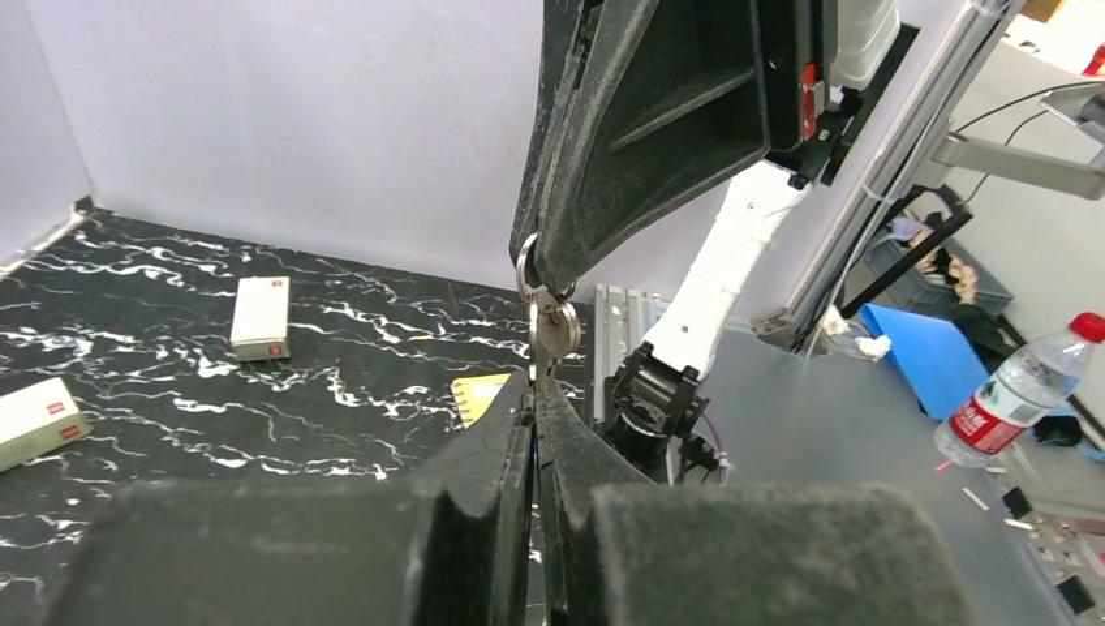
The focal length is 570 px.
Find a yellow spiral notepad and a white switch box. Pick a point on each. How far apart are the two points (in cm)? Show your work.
Yellow spiral notepad: at (477, 387), depth ≈ 64.5 cm
White switch box: at (258, 329), depth ≈ 62.2 cm
Offset across the image ≈ 25.0 cm
Depth offset = 64.5 - 62.2 = 2.3 cm
Straight-line distance = √(offset across the image² + depth offset²) = √(25.0² + 2.3²) = 25.1 cm
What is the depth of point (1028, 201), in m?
2.427
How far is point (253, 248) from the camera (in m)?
0.783
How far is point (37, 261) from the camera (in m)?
0.692
